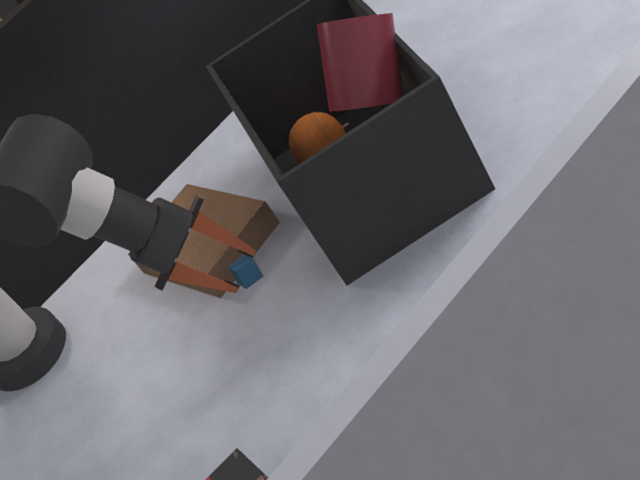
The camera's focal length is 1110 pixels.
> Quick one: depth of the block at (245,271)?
Roughly 117.9 centimeters.
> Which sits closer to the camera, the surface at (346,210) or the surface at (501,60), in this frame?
The surface at (346,210).
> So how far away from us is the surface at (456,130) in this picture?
Roughly 118.8 centimeters.
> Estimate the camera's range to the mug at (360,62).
Roughly 121.2 centimeters.
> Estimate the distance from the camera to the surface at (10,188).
Roughly 100.7 centimeters.
